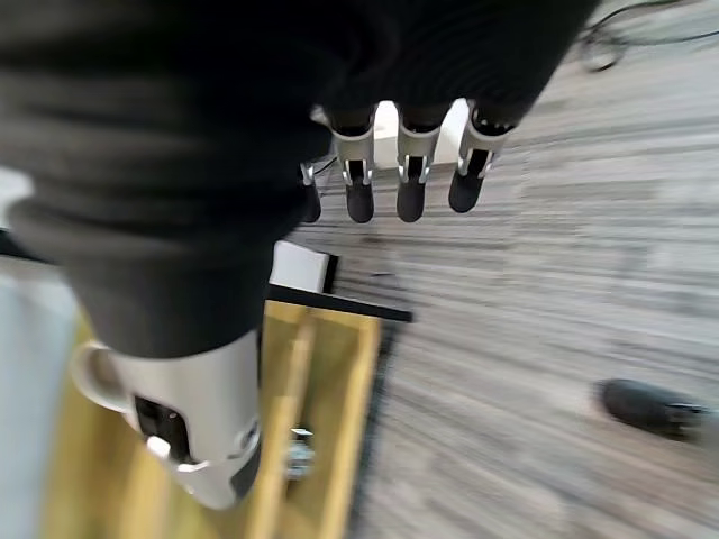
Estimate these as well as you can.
How much more remote from the camera is the surface at (392,282) than the surface at (183,423)? (Unit: centimeters) No need to be exact. Format: JSON
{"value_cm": 77}
I want to know how far the surface at (633,208) is from the camera. (Unit: centimeters) No need to be exact. Format: JSON
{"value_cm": 54}
depth of the surface at (426,438)
(Unit: centimeters) No need to be exact. Format: JSON
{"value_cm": 71}
In this picture, how far from the camera is the surface at (48,172)? (Unit: centimeters) No need to be exact. Format: JSON
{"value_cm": 5}
Could you estimate how far the surface at (111,257) is from the camera? (Unit: centimeters) No need to be exact. Format: JSON
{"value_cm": 5}
Check: the surface at (543,197) nearer than 100 cm to camera? Format: JSON
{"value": true}
Give an estimate of the distance between the surface at (111,257) and the surface at (183,423). (Unit: centimeters) No need to be exact. Format: JSON
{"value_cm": 4}
